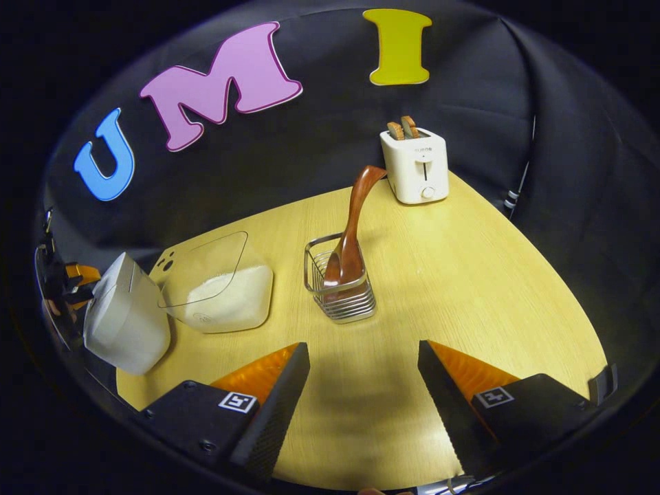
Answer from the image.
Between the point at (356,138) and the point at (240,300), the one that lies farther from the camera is the point at (356,138).
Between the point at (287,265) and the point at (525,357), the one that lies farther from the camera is the point at (287,265).
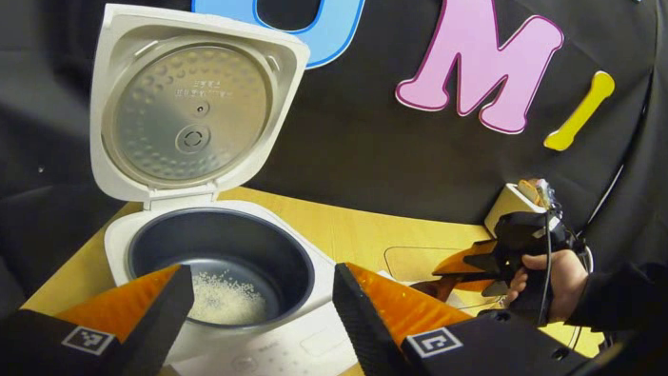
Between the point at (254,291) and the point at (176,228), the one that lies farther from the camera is the point at (254,291).
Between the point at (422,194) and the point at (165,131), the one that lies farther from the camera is the point at (422,194).
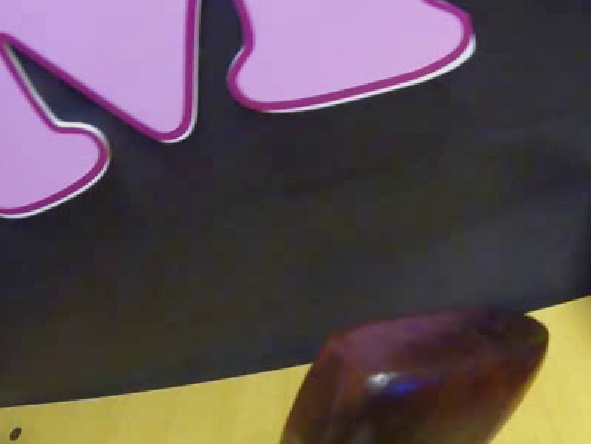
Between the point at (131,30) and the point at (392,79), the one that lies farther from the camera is the point at (392,79).
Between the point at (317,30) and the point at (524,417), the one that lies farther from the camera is the point at (524,417).
